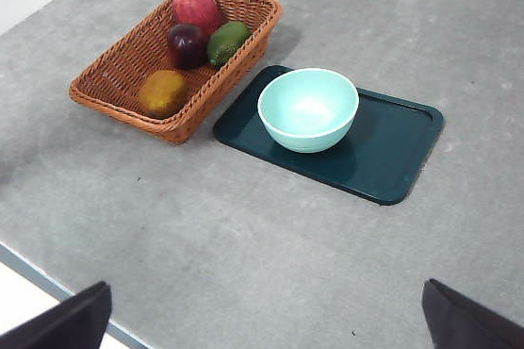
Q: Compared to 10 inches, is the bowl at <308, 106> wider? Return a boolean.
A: False
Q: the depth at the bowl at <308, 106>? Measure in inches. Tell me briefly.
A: About 22.0 inches.
